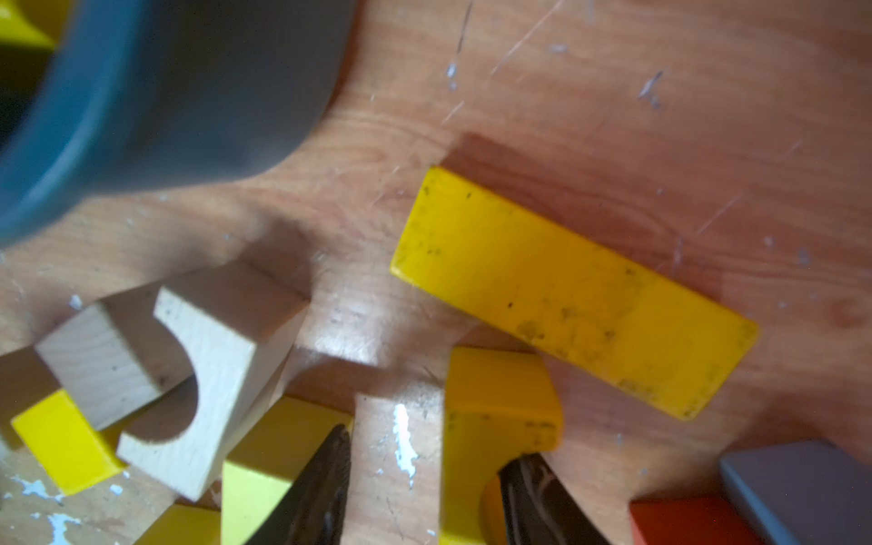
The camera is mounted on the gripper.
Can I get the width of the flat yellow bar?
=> 2.9 centimetres, roughly.
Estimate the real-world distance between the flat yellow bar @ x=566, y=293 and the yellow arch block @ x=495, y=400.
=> It's about 3.1 centimetres.
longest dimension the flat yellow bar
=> I make the flat yellow bar about 8.9 centimetres.
